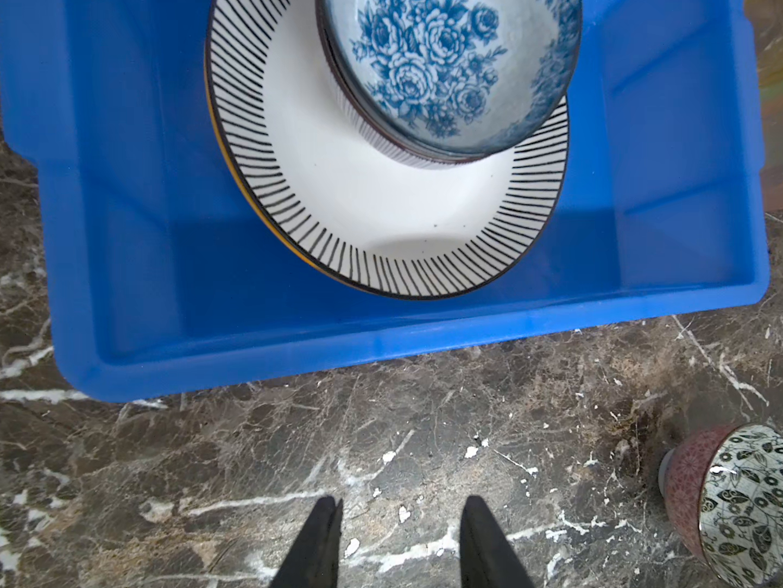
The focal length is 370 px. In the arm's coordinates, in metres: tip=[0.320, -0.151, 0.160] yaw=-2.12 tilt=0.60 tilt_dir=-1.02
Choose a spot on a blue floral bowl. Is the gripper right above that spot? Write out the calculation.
Blue floral bowl: at (453, 63)
Where the gripper would land: (326, 411)
Gap right in the picture ≈ 0.058 m
Gap up in the picture ≈ 0.183 m
Picture right, in the arm's axes = (cos(yaw), sin(yaw)) = (cos(-2.12), sin(-2.12)) = (-0.522, -0.853)
Picture up, in the arm's axes = (-sin(yaw), cos(yaw)) = (0.853, -0.522)
Move = gap right * picture right + gap up * picture up = 0.058 * (-0.522, -0.853) + 0.183 * (0.853, -0.522) = (0.126, -0.145) m
New position = tip + move = (0.320, -0.151) + (0.126, -0.145) = (0.446, -0.296) m
Distance to move = sqrt(0.126^2 + (-0.145)^2) = 0.192 m
Lined up (within 0.02 m)? 0.192 >= 0.02, so no
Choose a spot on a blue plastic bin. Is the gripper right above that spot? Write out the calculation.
Blue plastic bin: at (166, 319)
Where the gripper would land: (326, 411)
Gap right in the picture ≈ -0.086 m
Gap up in the picture ≈ 0.055 m
Picture right, in the arm's axes = (cos(yaw), sin(yaw)) = (cos(-2.12), sin(-2.12)) = (-0.522, -0.853)
Picture up, in the arm's axes = (-sin(yaw), cos(yaw)) = (0.853, -0.522)
Move = gap right * picture right + gap up * picture up = -0.086 * (-0.522, -0.853) + 0.055 * (0.853, -0.522) = (0.092, 0.045) m
New position = tip + move = (0.320, -0.151) + (0.092, 0.045) = (0.412, -0.106) m
Distance to move = sqrt(0.092^2 + 0.045^2) = 0.102 m
Lined up (within 0.02 m)? 0.102 >= 0.02, so no
